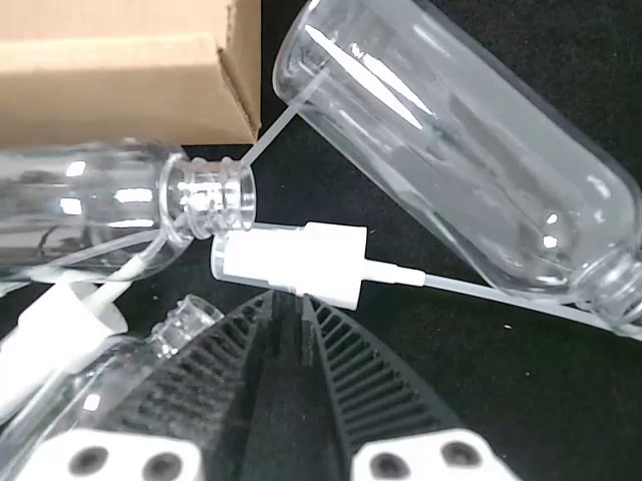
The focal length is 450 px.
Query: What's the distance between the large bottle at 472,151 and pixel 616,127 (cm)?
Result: 6.6 cm
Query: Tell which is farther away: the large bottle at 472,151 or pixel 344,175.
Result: pixel 344,175
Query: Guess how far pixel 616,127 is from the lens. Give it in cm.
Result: 16.8 cm
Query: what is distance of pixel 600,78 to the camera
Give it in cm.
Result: 16.9 cm
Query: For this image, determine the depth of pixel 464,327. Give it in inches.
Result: 6.8 in
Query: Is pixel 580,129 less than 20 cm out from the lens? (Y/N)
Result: Y
